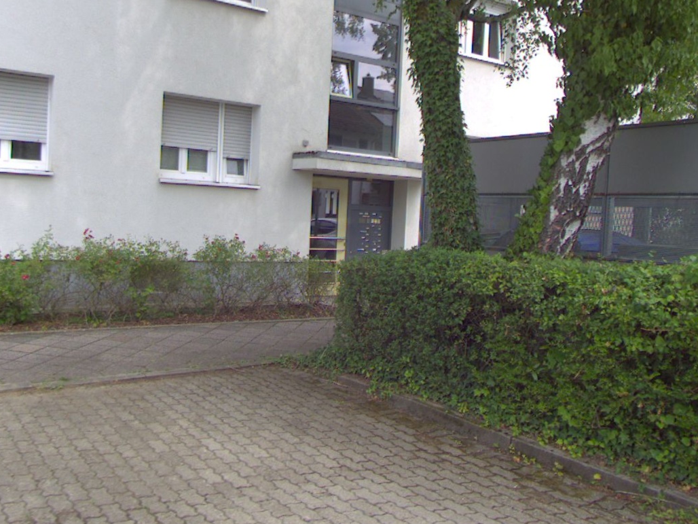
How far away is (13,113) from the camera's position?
8.74m

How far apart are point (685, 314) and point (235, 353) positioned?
14.0 ft

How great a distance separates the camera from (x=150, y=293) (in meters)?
10.0

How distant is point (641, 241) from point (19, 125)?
7767 mm

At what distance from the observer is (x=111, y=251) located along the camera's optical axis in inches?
329

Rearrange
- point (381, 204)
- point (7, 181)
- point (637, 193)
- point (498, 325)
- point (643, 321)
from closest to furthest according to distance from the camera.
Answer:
point (643, 321)
point (498, 325)
point (637, 193)
point (7, 181)
point (381, 204)

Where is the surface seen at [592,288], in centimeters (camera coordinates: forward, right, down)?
(459, 155, 16)

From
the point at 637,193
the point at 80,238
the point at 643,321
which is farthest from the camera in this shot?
the point at 80,238

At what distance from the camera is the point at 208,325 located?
843 cm

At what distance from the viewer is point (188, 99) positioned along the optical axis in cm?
1034

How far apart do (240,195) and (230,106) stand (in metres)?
1.44

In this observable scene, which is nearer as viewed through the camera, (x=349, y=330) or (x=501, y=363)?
(x=501, y=363)

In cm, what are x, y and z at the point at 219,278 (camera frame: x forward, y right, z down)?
(906, -179, 23)

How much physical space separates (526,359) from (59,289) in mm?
6000

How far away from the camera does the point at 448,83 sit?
6291 mm

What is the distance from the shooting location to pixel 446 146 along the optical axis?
244 inches

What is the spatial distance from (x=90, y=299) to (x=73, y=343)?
140 cm

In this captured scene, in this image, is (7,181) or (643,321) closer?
(643,321)

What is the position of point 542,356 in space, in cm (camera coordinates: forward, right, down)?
(481, 130, 61)

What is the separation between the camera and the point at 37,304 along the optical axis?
348 inches

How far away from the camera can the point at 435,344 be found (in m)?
5.81

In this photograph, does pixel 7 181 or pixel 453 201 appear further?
pixel 7 181

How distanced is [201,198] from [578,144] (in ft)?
21.1
